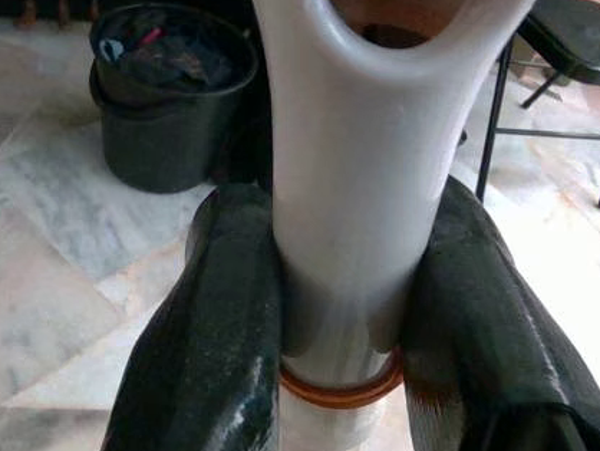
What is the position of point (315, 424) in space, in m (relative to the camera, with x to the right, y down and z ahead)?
(0.003, 0.033, 0.102)

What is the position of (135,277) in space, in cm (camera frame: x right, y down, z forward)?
(-26.4, 8.2, 94.4)

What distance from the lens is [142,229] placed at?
1006 millimetres

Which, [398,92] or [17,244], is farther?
[17,244]

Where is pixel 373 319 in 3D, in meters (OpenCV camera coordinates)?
(0.010, 0.013, 0.081)

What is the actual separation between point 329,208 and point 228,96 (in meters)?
0.885

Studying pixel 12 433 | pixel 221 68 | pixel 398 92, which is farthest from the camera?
pixel 221 68

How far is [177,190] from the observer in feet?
3.509

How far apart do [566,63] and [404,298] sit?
47.46 inches

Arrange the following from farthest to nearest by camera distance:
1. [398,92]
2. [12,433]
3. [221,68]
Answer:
1. [221,68]
2. [12,433]
3. [398,92]

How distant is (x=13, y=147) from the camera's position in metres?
1.031

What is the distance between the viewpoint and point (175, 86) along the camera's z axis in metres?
0.902

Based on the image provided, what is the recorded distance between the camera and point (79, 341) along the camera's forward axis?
0.859 metres

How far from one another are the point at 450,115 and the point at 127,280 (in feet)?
3.042

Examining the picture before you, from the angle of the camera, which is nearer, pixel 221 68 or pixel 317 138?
pixel 317 138

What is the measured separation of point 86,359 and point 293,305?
844mm

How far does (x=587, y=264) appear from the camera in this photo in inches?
51.24

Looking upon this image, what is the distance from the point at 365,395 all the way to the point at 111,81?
0.887 meters

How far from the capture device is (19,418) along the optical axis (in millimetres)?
778

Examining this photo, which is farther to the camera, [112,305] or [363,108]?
[112,305]

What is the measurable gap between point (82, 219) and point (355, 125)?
0.995m

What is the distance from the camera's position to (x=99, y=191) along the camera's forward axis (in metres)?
1.027

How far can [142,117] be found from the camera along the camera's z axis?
90.5 centimetres
